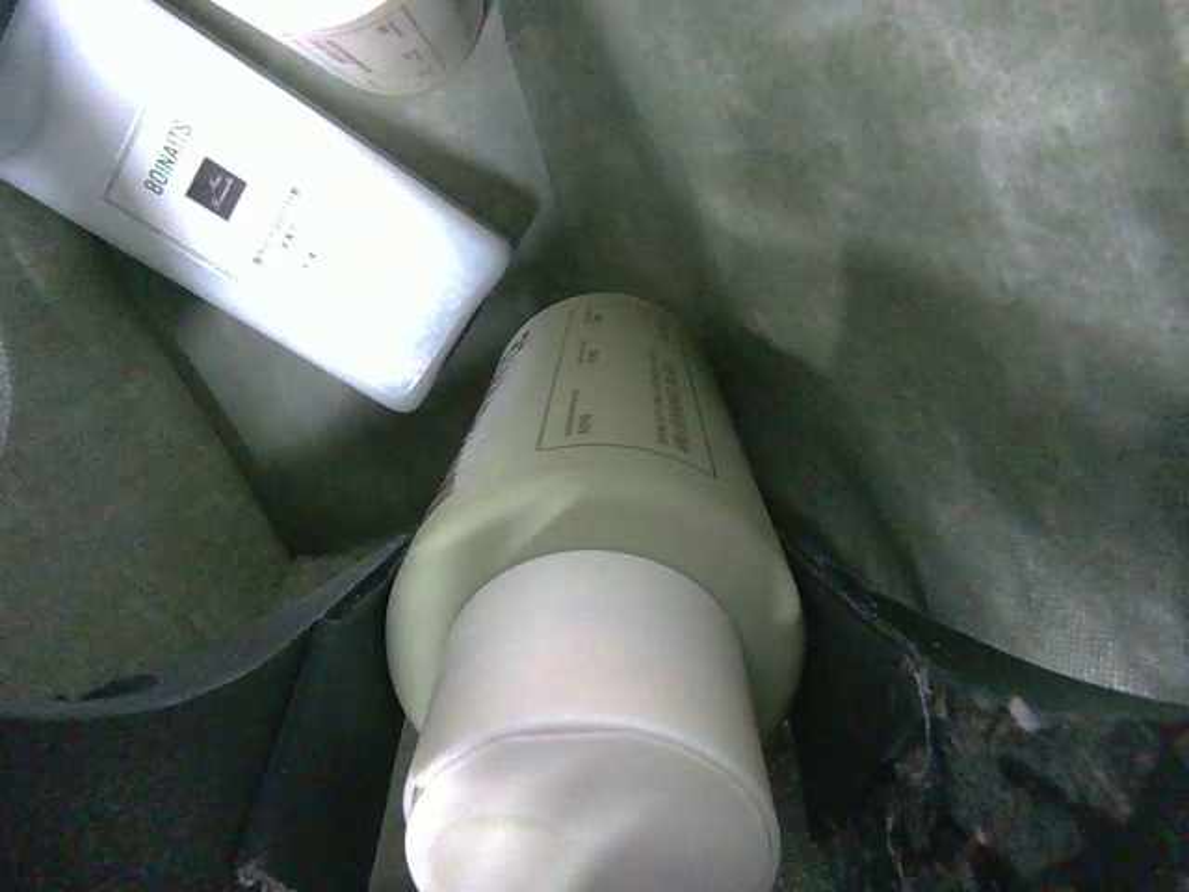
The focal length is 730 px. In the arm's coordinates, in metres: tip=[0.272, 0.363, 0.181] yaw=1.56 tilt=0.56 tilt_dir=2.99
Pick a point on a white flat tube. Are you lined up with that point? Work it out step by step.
White flat tube: at (261, 205)
Spot straight below the gripper: (597, 545)
Offset right in the image ≈ -0.101 m
Offset up in the image ≈ 0.070 m
Image right, in the arm's axes = (cos(yaw), sin(yaw)) = (cos(1.56), sin(1.56)) = (0.011, 1.000)
Image up, in the arm's axes = (-sin(yaw), cos(yaw)) = (-1.000, 0.011)
Move = offset right · image right + offset up · image up = -0.101 · (0.011, 1.000) + 0.070 · (-1.000, 0.011) = (-0.071, -0.100) m
Goal = tip + move = (0.272, 0.363) + (-0.071, -0.100) = (0.201, 0.263) m
Length of the move = √((-0.071)² + (-0.100)²) = 0.123 m
Lined up (within 0.02 m)? 0.123 ≥ 0.02, so no
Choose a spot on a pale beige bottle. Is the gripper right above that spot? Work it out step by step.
Pale beige bottle: at (604, 502)
Spot straight below the gripper: (597, 545)
Offset right in the image ≈ -0.002 m
Offset up in the image ≈ 0.025 m
Image right, in the arm's axes = (cos(yaw), sin(yaw)) = (cos(1.56), sin(1.56)) = (0.011, 1.000)
Image up, in the arm's axes = (-sin(yaw), cos(yaw)) = (-1.000, 0.011)
Move = offset right · image right + offset up · image up = -0.002 · (0.011, 1.000) + 0.025 · (-1.000, 0.011) = (-0.025, -0.002) m
Goal = tip + move = (0.272, 0.363) + (-0.025, -0.002) = (0.247, 0.361) m
Length of the move = √((-0.025)² + (-0.002)²) = 0.025 m
Lined up (within 0.02 m)? 0.025 ≥ 0.02, so no
